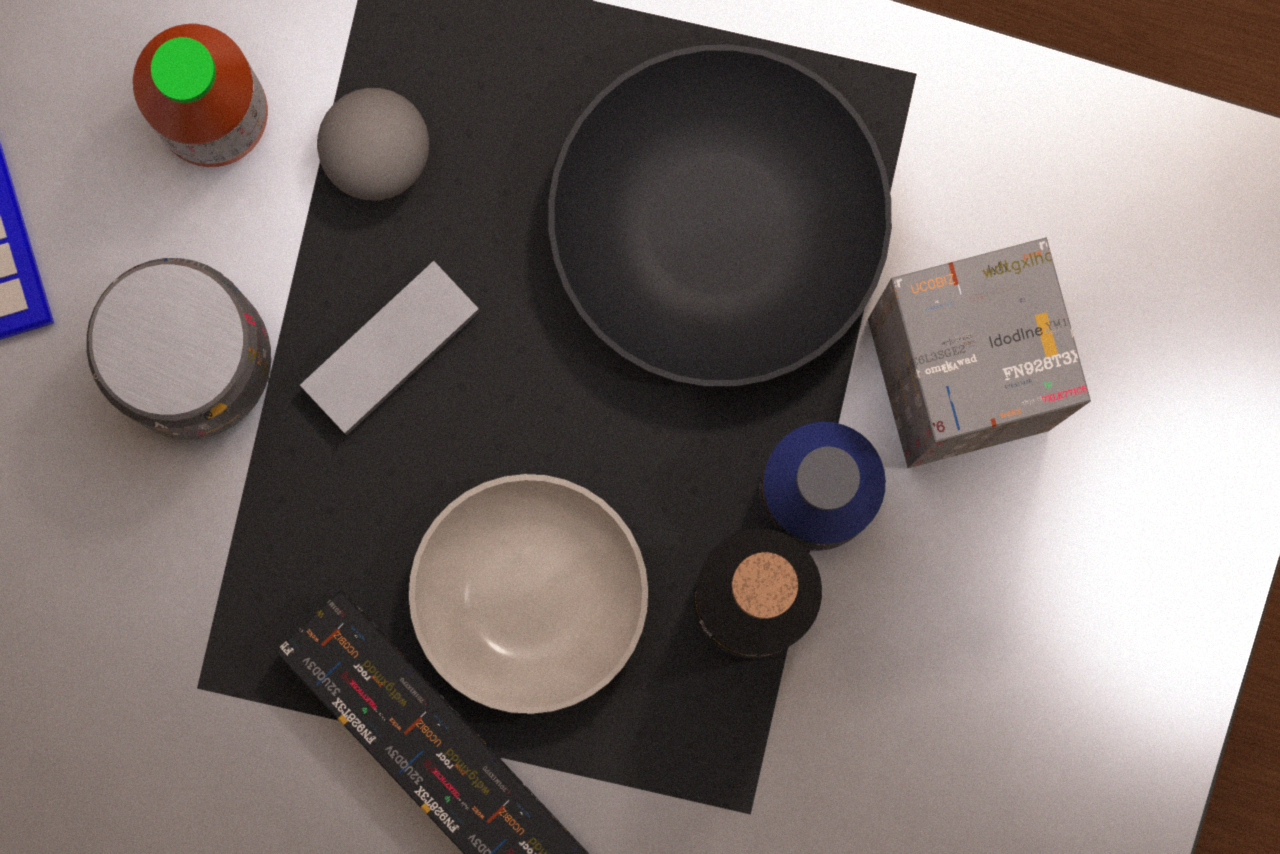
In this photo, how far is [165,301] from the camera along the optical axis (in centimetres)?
220.9

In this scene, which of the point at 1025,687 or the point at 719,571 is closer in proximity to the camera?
the point at 719,571

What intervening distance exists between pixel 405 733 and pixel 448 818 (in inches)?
1.87

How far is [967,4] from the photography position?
123.89 inches

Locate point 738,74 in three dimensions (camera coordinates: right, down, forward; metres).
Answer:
(0.050, -0.179, 2.303)

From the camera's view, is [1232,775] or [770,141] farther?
[1232,775]

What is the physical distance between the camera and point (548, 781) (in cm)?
230.7

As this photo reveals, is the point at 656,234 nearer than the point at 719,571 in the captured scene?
No

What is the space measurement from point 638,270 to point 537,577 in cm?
16.5

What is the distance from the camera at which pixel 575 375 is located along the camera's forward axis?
2.320m

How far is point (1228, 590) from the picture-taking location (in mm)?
2314

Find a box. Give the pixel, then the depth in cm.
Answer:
(977,352), 210.6 cm

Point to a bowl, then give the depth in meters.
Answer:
(720, 215), 2.321 meters

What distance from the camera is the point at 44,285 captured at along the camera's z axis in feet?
7.621

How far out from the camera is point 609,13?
2332 millimetres

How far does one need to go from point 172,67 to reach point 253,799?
1.261ft

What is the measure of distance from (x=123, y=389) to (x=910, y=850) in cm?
46.3

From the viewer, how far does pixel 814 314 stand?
7.551ft

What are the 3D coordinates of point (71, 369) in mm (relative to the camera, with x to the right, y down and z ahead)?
(-290, -29, 2320)
